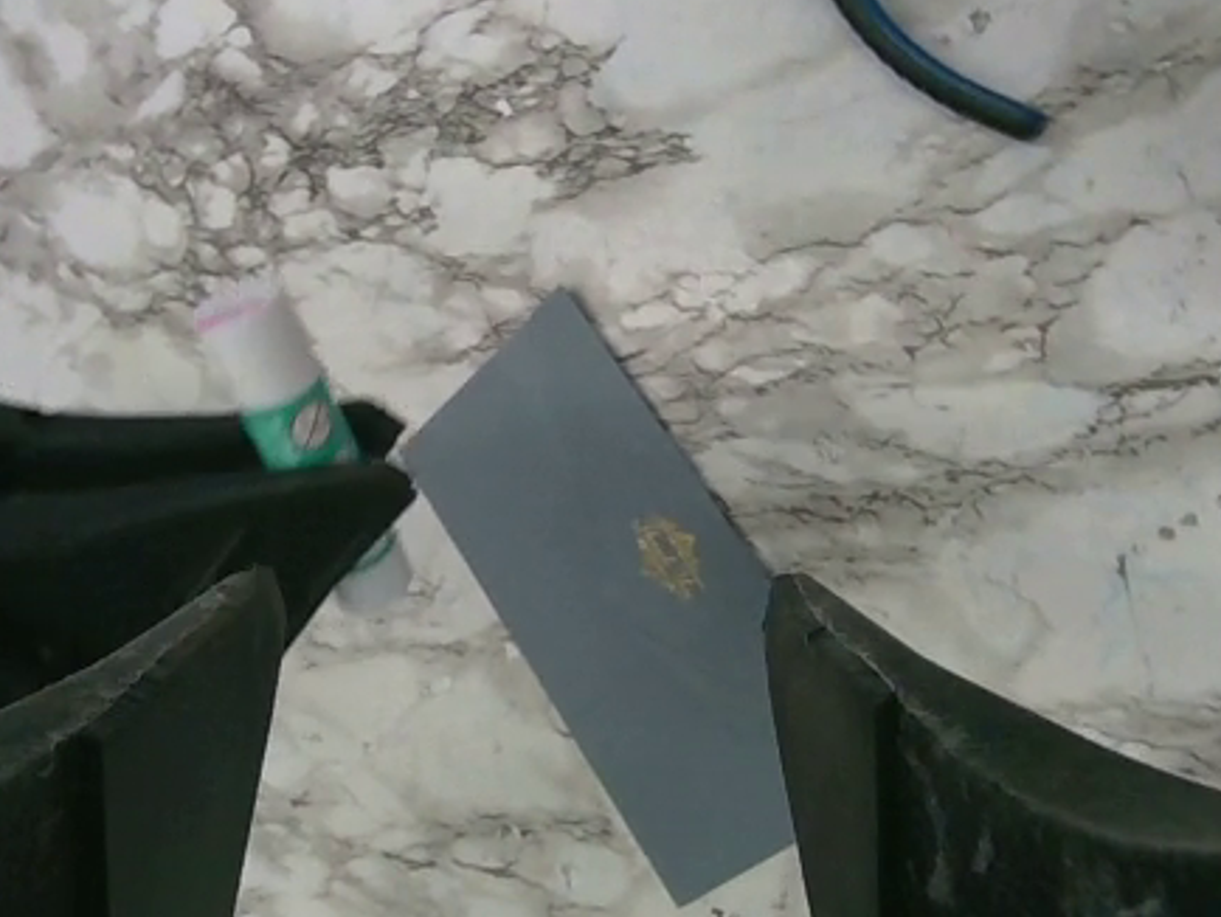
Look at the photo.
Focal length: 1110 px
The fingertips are 0.253m off the table.
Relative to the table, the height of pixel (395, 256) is 0.000m.
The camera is 0.375m above the table.
